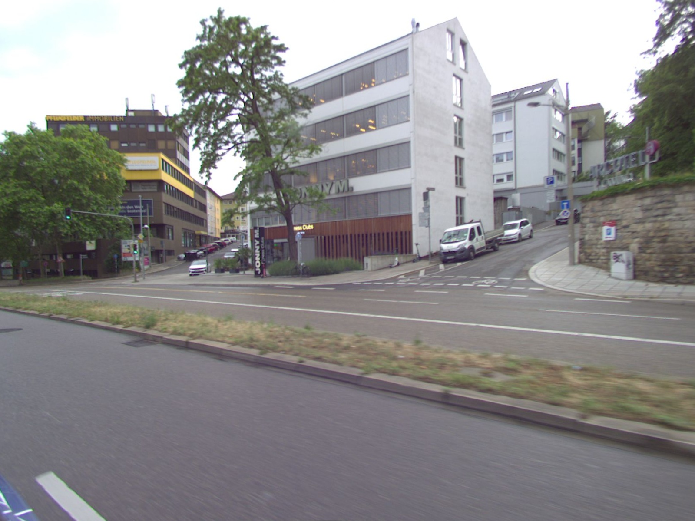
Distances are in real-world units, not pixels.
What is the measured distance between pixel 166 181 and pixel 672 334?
72.7 metres

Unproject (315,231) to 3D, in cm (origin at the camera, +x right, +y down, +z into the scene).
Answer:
(-284, -249, 3816)

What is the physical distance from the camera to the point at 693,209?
15961mm

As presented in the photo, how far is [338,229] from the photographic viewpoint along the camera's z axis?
36.5 m

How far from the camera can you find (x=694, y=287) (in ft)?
49.3

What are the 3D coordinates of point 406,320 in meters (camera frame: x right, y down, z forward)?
(1.39, 1.37, 10.28)

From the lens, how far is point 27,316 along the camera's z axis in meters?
13.1

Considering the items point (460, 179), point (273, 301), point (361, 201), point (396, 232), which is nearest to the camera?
point (273, 301)

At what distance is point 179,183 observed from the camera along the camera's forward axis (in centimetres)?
7880

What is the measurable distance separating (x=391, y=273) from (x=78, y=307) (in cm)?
1668

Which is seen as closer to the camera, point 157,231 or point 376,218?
point 376,218

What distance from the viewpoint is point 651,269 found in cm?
1697

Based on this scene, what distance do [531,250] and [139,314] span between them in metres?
24.5

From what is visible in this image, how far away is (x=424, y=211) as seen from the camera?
28.5 m

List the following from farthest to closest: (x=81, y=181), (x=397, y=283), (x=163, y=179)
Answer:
(x=163, y=179)
(x=81, y=181)
(x=397, y=283)

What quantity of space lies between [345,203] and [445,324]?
2742 centimetres

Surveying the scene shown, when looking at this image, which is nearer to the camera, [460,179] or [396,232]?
[396,232]

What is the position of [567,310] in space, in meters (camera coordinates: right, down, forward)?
(5.67, 1.26, 11.38)

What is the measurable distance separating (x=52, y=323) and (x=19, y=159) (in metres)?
46.4

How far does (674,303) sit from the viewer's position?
12827 mm

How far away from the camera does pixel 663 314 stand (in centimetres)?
1059

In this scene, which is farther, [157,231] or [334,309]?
[157,231]

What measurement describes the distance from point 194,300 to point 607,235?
58.7 feet
